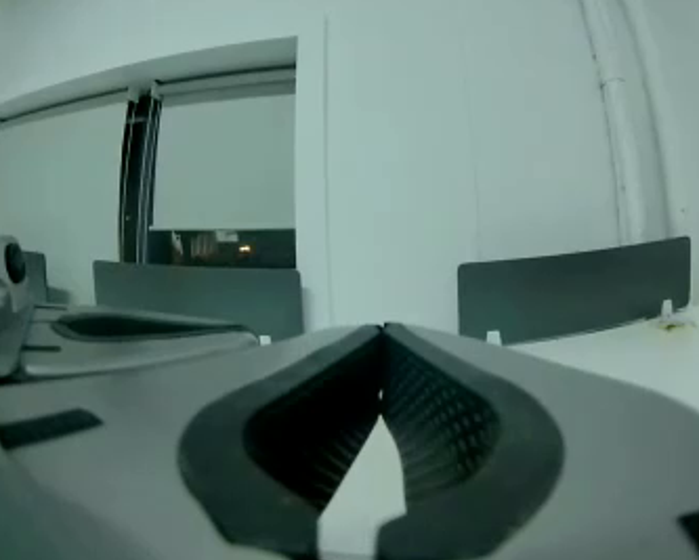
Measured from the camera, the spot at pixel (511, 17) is 0.758 meters away.
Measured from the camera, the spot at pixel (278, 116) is 1.086 meters away.
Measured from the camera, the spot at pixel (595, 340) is 0.778 meters away.
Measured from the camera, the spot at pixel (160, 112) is 1.156 meters away.
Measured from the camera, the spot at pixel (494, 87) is 0.822 meters away.
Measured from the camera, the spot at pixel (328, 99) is 0.902 meters away.
